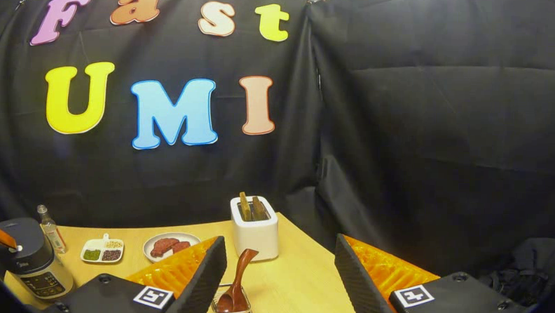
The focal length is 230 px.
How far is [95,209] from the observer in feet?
2.258

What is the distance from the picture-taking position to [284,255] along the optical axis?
25.39 inches

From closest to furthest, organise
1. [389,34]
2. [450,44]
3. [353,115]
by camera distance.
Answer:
[450,44] < [389,34] < [353,115]

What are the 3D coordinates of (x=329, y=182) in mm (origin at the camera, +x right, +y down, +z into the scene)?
(262, 153, 1120)

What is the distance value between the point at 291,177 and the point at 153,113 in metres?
0.756

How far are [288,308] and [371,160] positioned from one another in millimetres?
768

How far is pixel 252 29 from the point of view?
3.312 feet

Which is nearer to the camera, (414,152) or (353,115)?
(414,152)

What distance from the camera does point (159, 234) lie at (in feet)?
2.421

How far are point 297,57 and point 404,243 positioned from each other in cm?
119.7

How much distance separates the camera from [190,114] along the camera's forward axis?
34.66 inches

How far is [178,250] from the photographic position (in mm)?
620

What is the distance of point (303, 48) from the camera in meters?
1.151

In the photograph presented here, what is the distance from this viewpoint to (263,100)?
106.3 cm

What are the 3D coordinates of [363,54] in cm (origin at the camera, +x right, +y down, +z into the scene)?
(40.3, -53.6, 89.7)

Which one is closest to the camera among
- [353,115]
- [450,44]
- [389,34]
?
[450,44]

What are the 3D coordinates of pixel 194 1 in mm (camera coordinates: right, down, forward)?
(-414, -855, 798)

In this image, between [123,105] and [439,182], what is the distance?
126.9 centimetres

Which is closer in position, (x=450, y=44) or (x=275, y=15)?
(x=450, y=44)

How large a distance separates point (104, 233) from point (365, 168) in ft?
3.841

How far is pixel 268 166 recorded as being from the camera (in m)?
1.126

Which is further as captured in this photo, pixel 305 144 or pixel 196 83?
pixel 305 144

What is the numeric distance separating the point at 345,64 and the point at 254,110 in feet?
1.733
